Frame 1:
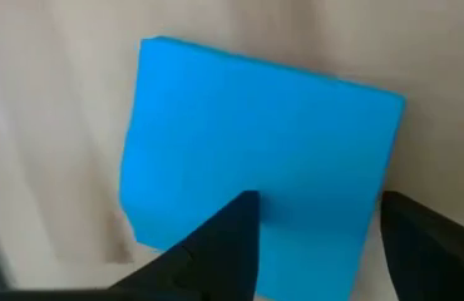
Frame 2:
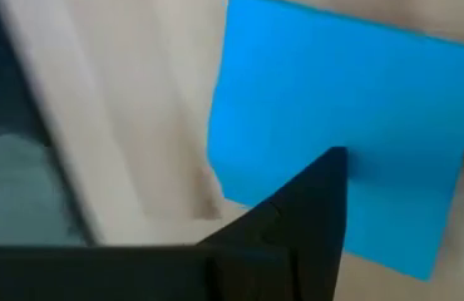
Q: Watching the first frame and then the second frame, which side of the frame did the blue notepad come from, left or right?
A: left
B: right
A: A
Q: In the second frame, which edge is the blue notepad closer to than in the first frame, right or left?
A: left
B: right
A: B
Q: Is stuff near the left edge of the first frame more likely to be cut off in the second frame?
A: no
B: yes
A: A
